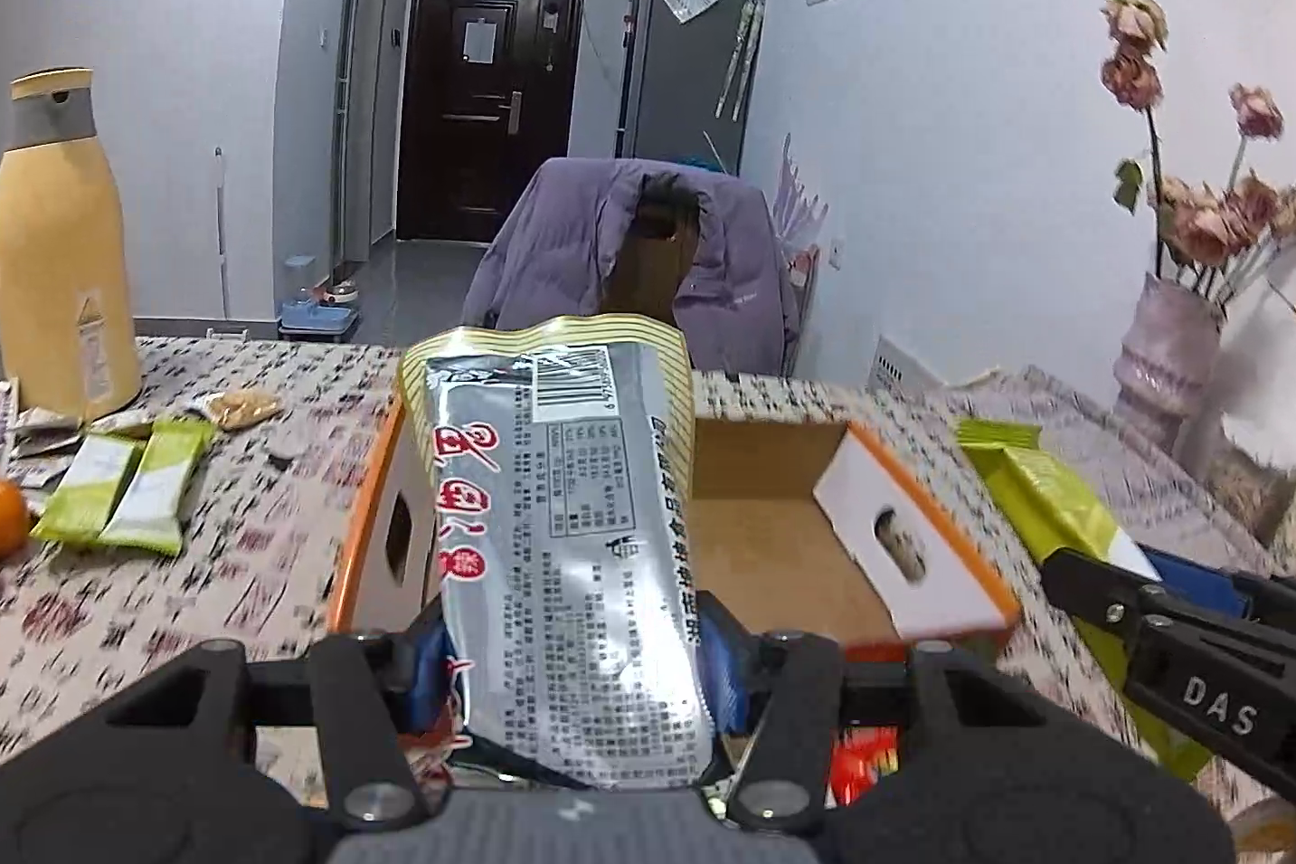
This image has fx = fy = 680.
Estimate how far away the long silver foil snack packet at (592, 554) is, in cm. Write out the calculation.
Real size ≈ 4.8 cm
Endpoints: (440, 566), (686, 547)
Size in pixels = √((686 - 440)² + (566 - 547)²) = 247 px
Depth = focal length · real size / size in pixels = 680 · 4.8 / 247 = 13.2 cm
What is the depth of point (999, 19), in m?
0.999
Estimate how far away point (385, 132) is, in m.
4.047
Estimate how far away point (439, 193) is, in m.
4.521
